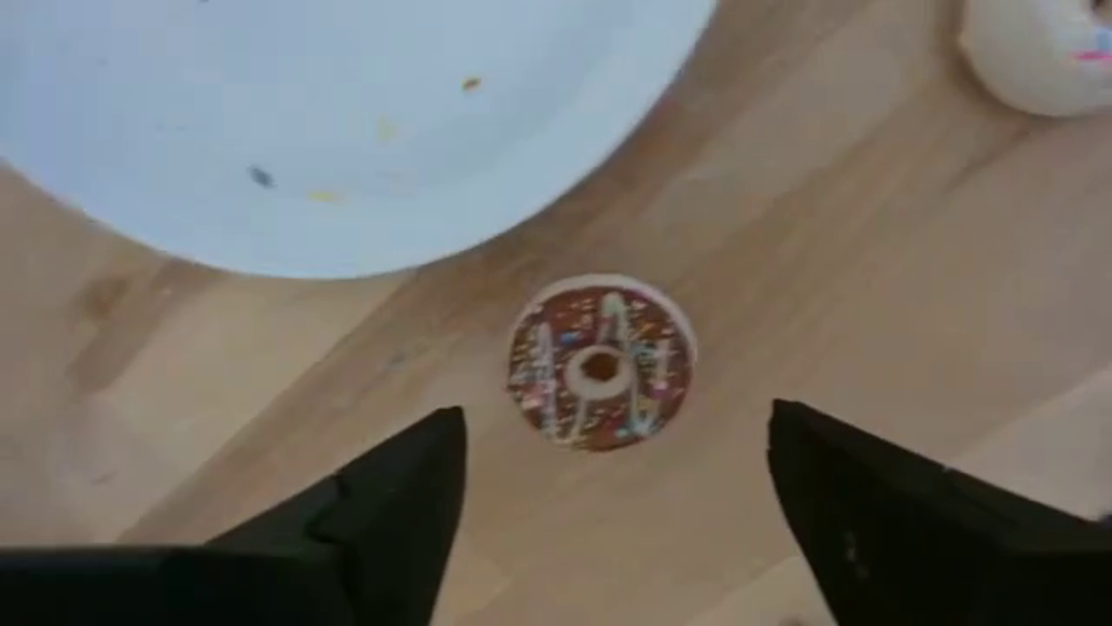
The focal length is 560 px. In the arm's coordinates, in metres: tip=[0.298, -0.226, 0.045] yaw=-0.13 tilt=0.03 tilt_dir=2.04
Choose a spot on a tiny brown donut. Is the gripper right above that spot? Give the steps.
Tiny brown donut: at (602, 364)
Going straight down, the gripper lands at: (603, 347)
Gap right in the picture ≈ 0.000 m
Gap up in the picture ≈ -0.005 m
Picture right, in the arm's axes = (cos(yaw), sin(yaw)) = (cos(-0.13), sin(-0.13)) = (0.992, -0.130)
Picture up, in the arm's axes = (-sin(yaw), cos(yaw)) = (0.130, 0.992)
Move = gap right * picture right + gap up * picture up = 0.000 * (0.992, -0.130) + (-0.005) * (0.130, 0.992) = (-0.001, -0.005) m
New position = tip + move = (0.298, -0.226) + (-0.001, -0.005) = (0.297, -0.231) m
Distance to move = sqrt((-0.001)^2 + (-0.005)^2) = 0.005 m
Lined up (within 0.02 m)? 0.005 < 0.02, so yes
